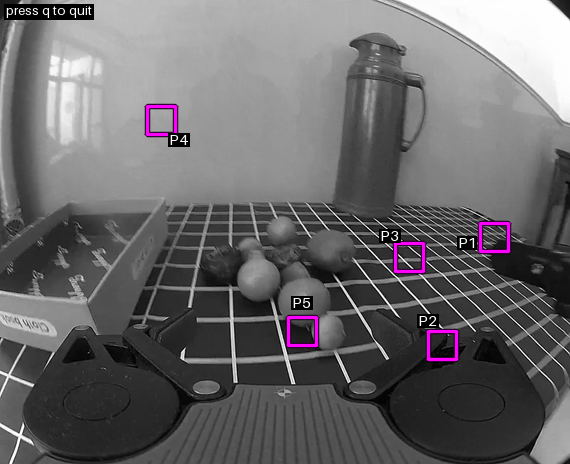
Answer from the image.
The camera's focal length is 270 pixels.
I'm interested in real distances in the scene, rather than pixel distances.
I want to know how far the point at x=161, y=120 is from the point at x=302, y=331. 49.6 centimeters
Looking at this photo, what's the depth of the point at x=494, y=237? 48.2 centimeters
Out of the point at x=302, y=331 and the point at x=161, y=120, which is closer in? The point at x=302, y=331
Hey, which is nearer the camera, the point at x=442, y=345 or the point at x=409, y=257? The point at x=442, y=345
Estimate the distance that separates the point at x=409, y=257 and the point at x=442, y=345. 32.0 centimeters
